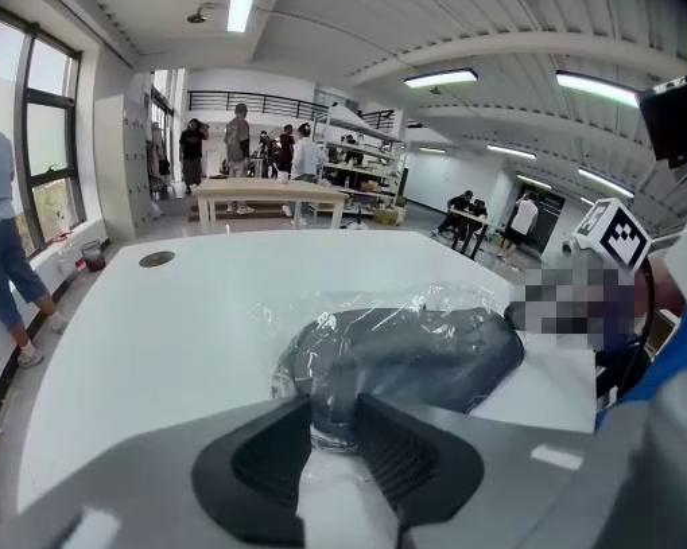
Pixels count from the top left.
Q: Which one is farther, camera-wise: the spot at pixel [439, 275] or the spot at pixel [264, 295]?
A: the spot at pixel [439, 275]
Q: Of the spot at pixel [361, 129] and the spot at pixel [241, 400], which sits deeper in the scene?
A: the spot at pixel [361, 129]
Q: For this image, determine the depth of the spot at pixel [329, 121].
A: 3.156m
Q: depth of the spot at pixel [309, 299]
A: 0.251m
Q: I'm wondering how far the spot at pixel [445, 232] is from the spot at pixel [264, 295].
A: 5.580m
Q: What's the range from the camera to the spot at pixel [445, 232]?
A: 4.983m
